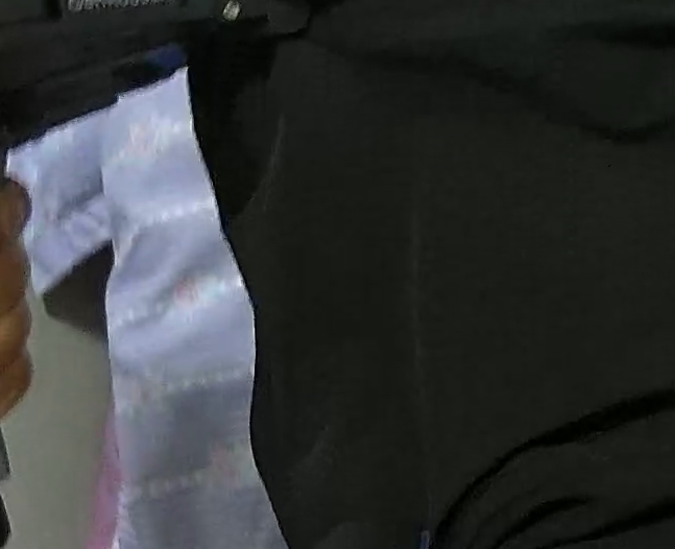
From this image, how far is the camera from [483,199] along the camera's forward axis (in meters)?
0.189

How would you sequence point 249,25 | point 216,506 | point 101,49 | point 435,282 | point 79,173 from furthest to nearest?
1. point 79,173
2. point 216,506
3. point 249,25
4. point 435,282
5. point 101,49

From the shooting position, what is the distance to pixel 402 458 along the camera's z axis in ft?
0.584

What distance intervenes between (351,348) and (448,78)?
9.5 cm

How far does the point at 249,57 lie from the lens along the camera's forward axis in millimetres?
244

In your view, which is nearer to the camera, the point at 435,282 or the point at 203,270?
the point at 435,282

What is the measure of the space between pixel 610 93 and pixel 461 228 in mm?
62

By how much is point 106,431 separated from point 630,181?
0.460 meters

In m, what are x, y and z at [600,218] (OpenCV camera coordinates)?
(0.072, -0.017, 0.169)

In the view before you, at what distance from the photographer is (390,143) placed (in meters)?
0.212

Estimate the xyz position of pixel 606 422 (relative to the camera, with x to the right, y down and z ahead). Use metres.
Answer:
(0.068, 0.037, 0.151)

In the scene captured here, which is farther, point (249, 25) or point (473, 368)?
point (249, 25)

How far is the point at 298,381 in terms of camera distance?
208 millimetres

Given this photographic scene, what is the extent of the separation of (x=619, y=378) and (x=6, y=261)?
0.165 meters

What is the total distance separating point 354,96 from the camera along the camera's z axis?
8.87 inches

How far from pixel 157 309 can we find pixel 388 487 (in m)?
0.198

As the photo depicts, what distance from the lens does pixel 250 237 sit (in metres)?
0.236

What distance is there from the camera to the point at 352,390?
195 mm

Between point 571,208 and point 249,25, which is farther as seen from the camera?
point 249,25

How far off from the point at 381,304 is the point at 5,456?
0.124 metres

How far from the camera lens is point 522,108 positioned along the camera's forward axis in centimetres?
19.2

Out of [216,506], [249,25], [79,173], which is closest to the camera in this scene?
[249,25]

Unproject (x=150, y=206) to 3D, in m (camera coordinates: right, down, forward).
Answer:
(-0.105, -0.040, 0.350)
